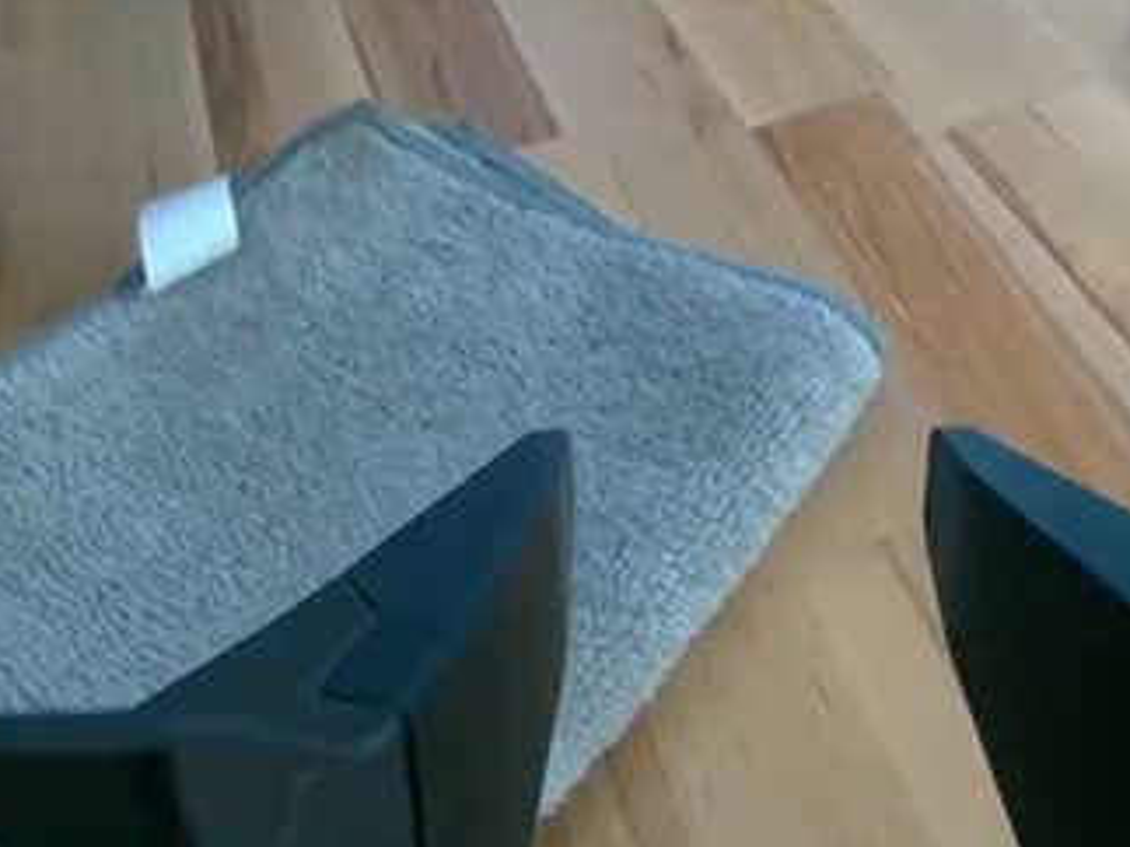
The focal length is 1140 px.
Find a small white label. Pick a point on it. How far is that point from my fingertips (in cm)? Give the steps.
Where the fingertips would meet: pixel (762, 476), depth ≈ 10.9 cm
Small white label: pixel (190, 232), depth ≈ 25.4 cm
Ahead = object depth - fingertip depth = 25.4 - 10.9 = 14.5 cm
Right of the fingertips ≈ -11.4 cm
Down from the fingertips ≈ -3.0 cm
Distance = sqrt(ahead^2 + right^2 + down^2) = sqrt(14.5^2 + (-11.4)^2 + (-3.0)^2) = 18.7 cm
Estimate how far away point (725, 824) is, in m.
0.180
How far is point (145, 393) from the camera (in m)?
0.230
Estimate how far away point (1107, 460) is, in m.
0.221
